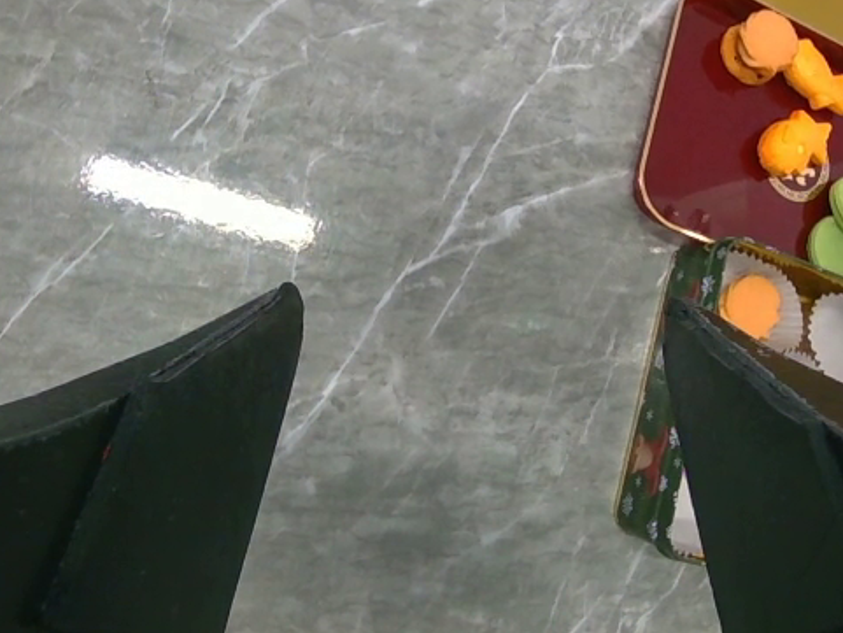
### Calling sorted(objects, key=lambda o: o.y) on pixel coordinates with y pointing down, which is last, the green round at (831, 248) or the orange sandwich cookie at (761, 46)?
the green round

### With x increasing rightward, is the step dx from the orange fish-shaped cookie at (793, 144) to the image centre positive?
no

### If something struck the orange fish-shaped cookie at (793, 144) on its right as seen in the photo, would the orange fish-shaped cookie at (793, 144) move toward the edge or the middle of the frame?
the middle

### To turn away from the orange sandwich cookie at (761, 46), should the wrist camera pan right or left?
left

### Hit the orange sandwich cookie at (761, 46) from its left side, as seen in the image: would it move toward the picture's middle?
no

